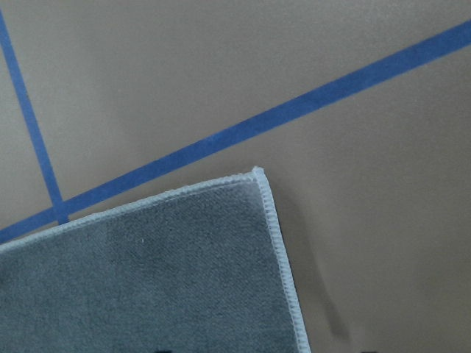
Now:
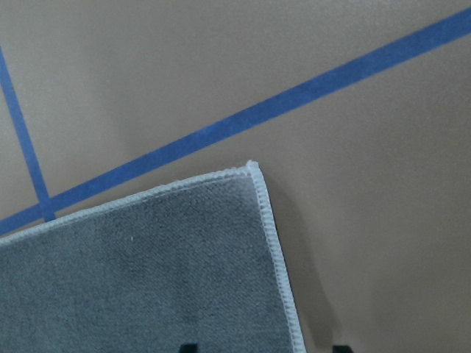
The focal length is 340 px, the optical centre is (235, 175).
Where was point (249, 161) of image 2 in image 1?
[255, 167]
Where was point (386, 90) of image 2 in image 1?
[385, 100]
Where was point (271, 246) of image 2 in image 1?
[277, 249]
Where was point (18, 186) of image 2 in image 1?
[32, 190]
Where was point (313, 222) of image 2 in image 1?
[316, 225]
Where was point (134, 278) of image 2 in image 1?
[145, 278]
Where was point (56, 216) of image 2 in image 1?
[69, 219]
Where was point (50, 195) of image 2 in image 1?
[63, 199]
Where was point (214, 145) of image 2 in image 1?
[221, 151]
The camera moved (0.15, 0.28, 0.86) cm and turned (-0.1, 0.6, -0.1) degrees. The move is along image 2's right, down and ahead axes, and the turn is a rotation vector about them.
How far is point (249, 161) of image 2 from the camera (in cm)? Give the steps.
In image 1: (255, 167)
Lens distortion: small
With the camera's turn undone = (255, 167) rotated by (0.1, -0.6, 0.1) degrees = (251, 166)
Disparity in y = 166 - 161 = 5 px, too small to triangulate
Depth by eye ~ 17.2 cm
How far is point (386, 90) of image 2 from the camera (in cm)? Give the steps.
In image 1: (385, 100)
Lens distortion: small
With the camera's turn undone = (385, 100) rotated by (0.1, -0.6, 0.1) degrees = (381, 100)
Disparity in y = 100 - 90 = 10 px
Pixels from centre = 100 - 175 = -75 px
Depth = (focal length * move down - pixels from centre * move ahead) / disparity = (340 * 0.28 - (-75) * 0.86) / 10 = (95.2 - (-64.5)) / 10 = 159.7 / 10 = 16.0 cm
